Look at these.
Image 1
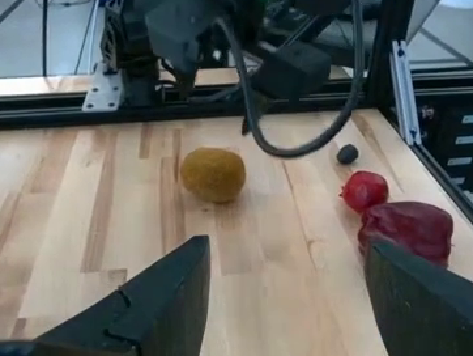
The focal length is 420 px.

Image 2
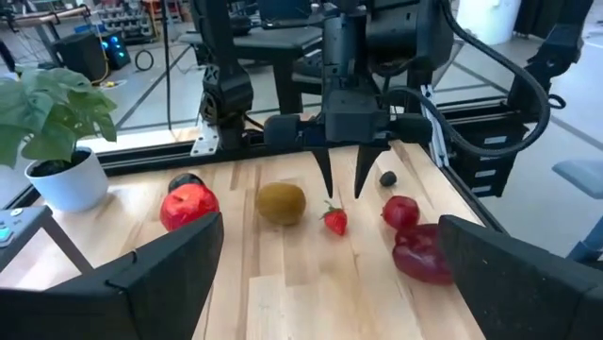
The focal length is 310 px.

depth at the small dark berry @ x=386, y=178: 493 mm
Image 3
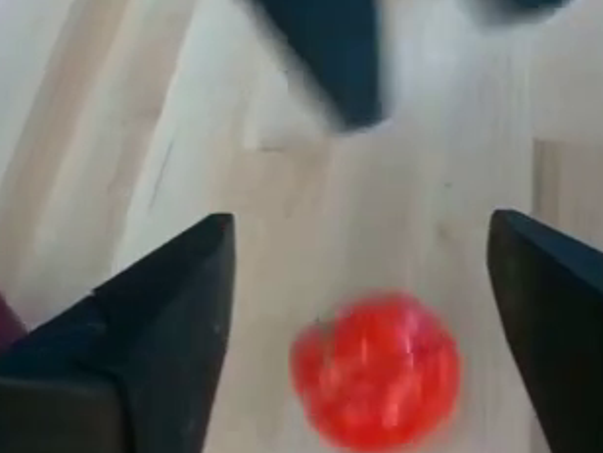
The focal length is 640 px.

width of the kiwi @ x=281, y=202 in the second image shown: 72 mm
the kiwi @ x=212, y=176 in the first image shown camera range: 450 mm
